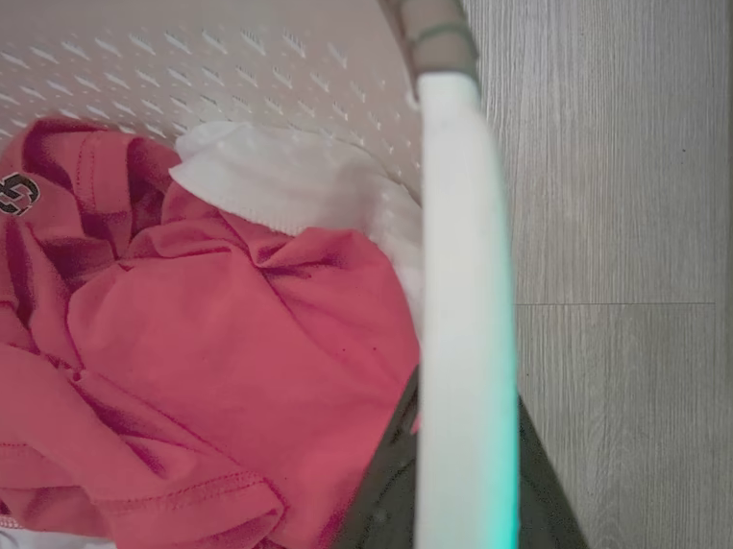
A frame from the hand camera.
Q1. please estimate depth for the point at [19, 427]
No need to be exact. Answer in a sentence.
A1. The point at [19, 427] appears at a camera distance of 157 mm.

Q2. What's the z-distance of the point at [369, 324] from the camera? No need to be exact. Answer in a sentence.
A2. From the lens, the point at [369, 324] is about 162 mm away.

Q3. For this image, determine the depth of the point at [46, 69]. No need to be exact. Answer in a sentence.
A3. The point at [46, 69] sits 175 mm from the camera.

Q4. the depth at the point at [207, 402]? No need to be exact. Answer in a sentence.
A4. The distance between the lens and the point at [207, 402] is 163 mm.

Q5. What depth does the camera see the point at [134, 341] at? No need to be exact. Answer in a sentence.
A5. The distance between the lens and the point at [134, 341] is 170 mm.

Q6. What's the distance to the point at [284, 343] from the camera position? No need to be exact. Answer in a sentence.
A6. The distance between the lens and the point at [284, 343] is 162 mm.

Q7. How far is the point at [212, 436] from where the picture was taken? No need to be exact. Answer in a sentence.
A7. The distance from the camera to the point at [212, 436] is 162 mm.

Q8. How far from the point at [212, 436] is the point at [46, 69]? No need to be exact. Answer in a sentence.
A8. The straight-line distance between the point at [46, 69] and the point at [212, 436] is 133 mm.

